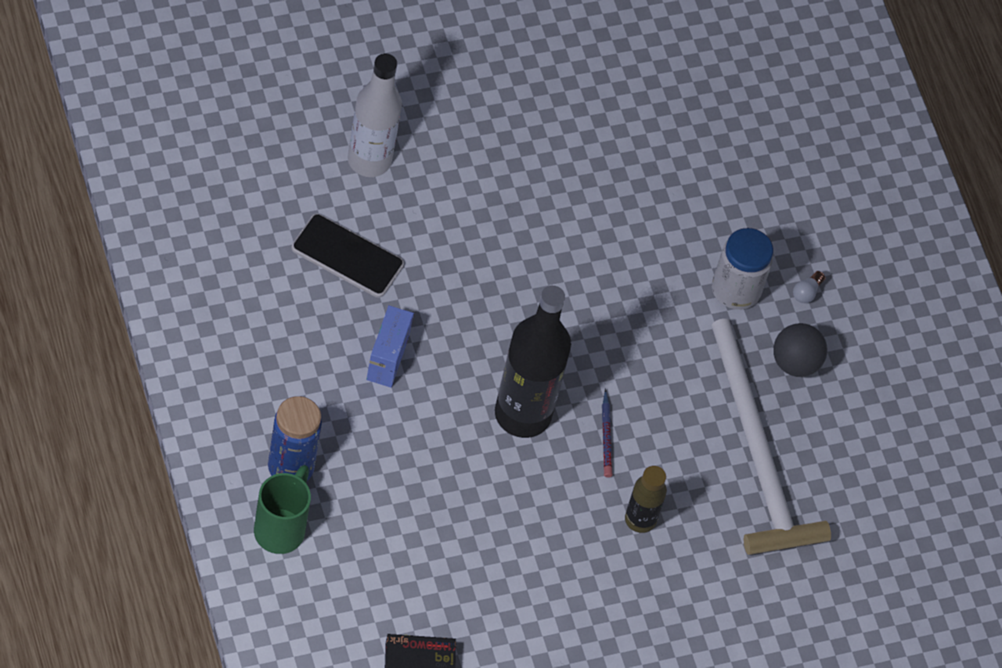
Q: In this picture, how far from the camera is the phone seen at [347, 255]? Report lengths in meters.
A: Approximately 5.30 m.
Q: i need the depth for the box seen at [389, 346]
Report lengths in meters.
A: Approximately 5.17 m.
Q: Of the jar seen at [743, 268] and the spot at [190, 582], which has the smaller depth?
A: The jar seen at [743, 268].
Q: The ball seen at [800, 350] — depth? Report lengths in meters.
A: Approximately 5.24 m.
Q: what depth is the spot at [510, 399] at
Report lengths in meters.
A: Approximately 5.14 m.
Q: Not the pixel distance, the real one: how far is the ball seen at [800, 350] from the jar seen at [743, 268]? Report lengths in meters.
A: Approximately 0.13 m.
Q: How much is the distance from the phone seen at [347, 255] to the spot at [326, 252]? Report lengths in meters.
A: Approximately 0.03 m.
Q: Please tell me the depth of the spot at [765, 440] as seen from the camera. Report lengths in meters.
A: Approximately 5.22 m.
